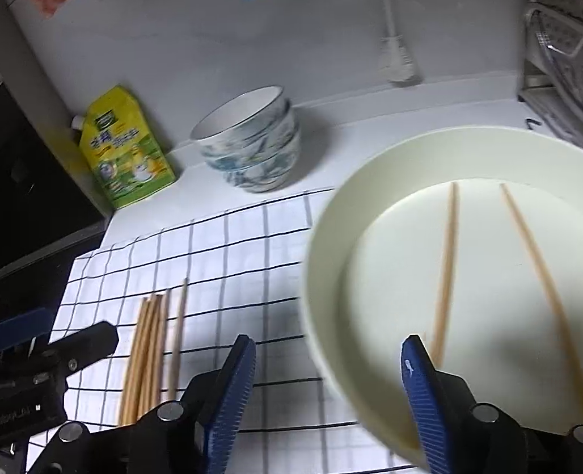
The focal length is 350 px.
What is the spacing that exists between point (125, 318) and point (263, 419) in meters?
0.216

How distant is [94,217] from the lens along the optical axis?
512mm

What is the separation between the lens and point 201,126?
411 mm

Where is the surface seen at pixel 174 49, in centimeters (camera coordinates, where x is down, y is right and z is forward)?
(-25.5, -16.3, 40.6)

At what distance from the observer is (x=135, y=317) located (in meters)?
0.366

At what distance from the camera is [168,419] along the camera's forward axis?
0.073m

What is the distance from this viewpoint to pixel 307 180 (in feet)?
1.397

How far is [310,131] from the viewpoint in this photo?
19.33 inches

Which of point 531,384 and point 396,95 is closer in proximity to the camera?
point 531,384

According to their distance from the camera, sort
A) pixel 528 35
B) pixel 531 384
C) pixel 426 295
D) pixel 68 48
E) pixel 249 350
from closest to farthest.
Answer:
1. pixel 249 350
2. pixel 531 384
3. pixel 426 295
4. pixel 528 35
5. pixel 68 48

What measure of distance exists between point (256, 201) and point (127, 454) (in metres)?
0.377

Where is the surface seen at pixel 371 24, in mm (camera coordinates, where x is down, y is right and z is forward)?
(-277, 95, 381)

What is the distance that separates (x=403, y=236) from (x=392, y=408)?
149mm

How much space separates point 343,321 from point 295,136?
0.740ft

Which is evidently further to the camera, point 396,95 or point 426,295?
point 396,95

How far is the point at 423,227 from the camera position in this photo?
0.293 meters

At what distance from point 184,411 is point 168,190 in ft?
1.590

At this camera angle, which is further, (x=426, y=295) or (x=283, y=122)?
(x=283, y=122)

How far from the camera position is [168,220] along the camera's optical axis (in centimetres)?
46.7

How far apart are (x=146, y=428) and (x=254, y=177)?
13.36 inches

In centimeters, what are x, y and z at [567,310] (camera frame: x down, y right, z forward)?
(5.2, 20.9, 20.0)

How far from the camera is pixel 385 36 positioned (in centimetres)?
39.3

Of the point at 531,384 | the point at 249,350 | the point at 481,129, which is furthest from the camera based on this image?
the point at 481,129
